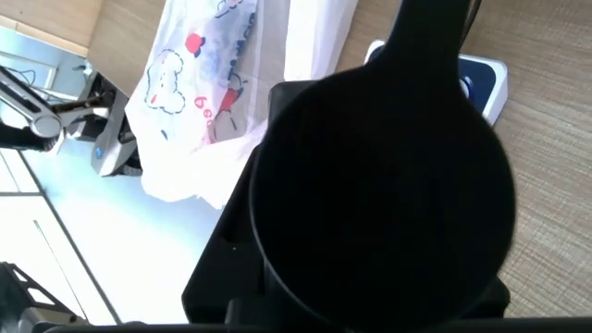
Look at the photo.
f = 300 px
distance camera to the spot at pixel [179, 94]: 361 millimeters
the spot at pixel [184, 100] or the spot at pixel [513, 271] in front: The spot at pixel [513, 271]
the spot at pixel [76, 43] z distance from camera: 594 millimeters
measured depth of the spot at pixel [563, 98]: 216 millimeters
depth reading for the spot at pixel [537, 198]: 221 millimeters
estimated depth of the spot at pixel [585, 218]: 206 millimeters
spatial distance the spot at pixel [537, 198] to the spot at pixel [585, 218]: 28 millimeters
